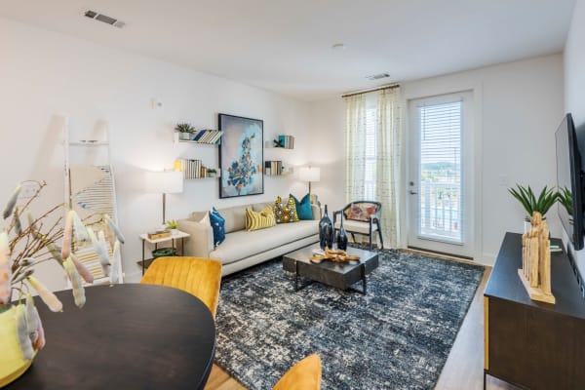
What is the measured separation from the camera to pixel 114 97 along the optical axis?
10.7ft

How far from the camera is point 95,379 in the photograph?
81 cm

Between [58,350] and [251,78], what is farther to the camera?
[251,78]

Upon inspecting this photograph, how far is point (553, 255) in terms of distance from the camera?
246 cm

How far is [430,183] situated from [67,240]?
15.2 feet

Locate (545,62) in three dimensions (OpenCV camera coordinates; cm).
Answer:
(302, -158, 361)

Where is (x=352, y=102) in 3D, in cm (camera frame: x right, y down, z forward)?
(103, -158, 519)

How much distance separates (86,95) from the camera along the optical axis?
10.0 ft

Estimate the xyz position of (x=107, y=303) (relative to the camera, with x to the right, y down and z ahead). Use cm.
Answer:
(-76, 45, 125)

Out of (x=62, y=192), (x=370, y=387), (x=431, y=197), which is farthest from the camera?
(x=431, y=197)

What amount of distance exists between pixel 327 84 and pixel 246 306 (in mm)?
3467

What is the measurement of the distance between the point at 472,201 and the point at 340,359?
320 centimetres

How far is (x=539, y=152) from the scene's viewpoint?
3688 mm

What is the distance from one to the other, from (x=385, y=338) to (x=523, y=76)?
12.0 ft

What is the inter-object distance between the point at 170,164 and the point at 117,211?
830mm

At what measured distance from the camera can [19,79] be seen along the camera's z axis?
2.68 m

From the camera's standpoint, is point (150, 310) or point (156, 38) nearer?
point (150, 310)

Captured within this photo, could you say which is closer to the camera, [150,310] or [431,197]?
[150,310]

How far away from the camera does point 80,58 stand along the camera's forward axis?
118 inches

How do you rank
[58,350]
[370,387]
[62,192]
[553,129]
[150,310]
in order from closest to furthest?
1. [58,350]
2. [150,310]
3. [370,387]
4. [62,192]
5. [553,129]

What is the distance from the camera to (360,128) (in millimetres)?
5156

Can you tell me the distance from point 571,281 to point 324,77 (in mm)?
3544

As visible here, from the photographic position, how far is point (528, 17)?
2670 mm
